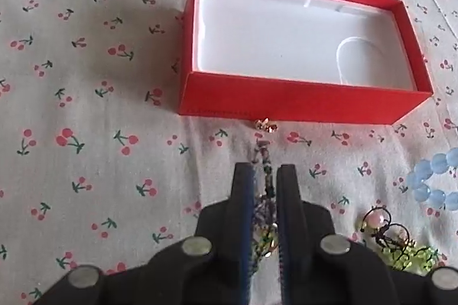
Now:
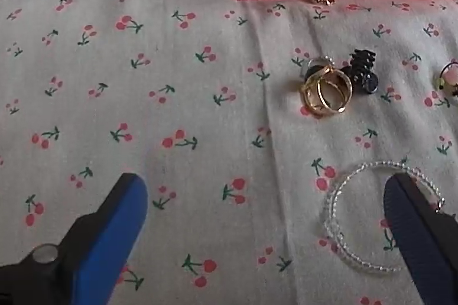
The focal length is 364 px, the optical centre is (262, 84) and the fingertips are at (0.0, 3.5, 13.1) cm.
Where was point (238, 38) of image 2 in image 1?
[178, 170]
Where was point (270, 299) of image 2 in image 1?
out of view
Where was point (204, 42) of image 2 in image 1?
[146, 172]
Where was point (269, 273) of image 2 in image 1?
out of view
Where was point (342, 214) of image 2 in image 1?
out of view
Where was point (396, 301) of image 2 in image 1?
out of view
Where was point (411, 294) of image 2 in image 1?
out of view
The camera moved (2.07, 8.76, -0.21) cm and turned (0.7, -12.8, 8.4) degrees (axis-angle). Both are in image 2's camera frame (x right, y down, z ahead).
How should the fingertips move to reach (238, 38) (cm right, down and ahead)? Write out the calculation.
Match in image 1: (178, 170)
Lens distortion: small
Corrected for the turn = (178, 170) rotated by (-0.7, 12.8, -8.4) degrees = (274, 178)
Disparity in y = 178 − 38 = 140 px
Pixels from centre = 178 − 84 = 94 px
Depth = (focal length × move down − pixels from centre × move ahead) ÷ disparity = (364 × 8.76 − 94 × (-0.21)) ÷ 140 = (3188.64 − (-19.74)) ÷ 140 = 3208.38 ÷ 140 = 22.9 cm
Right of the camera = (x − centre x) × depth ÷ focal length = (238 − 262) × 22.9 ÷ 364 = -1.5 cm
Down from the camera = (y − centre y) × depth ÷ focal length = (38 − 84) × 22.9 ÷ 364 = -2.9 cm
From the fingertips = (right, down, depth) − fingertips = (-1.5, -2.9, 22.9) − (0.0, 3.5, 13.1) = (-1.5, -6.4, 9.8) cm
Between the fingers? no
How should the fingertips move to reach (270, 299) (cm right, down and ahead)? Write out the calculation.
Match in image 1: out of view, so can't triangulate
Estimated depth ≈ 13.8 cm
Right of the camera ≈ 0.3 cm
Down from the camera ≈ 9.3 cm
From the fingertips = (right, down, depth) − fingertips = (0.3, 9.3, 13.8) − (0.0, 3.5, 13.1) = (0.3, 5.8, 0.7) cm
Between the fingers? no
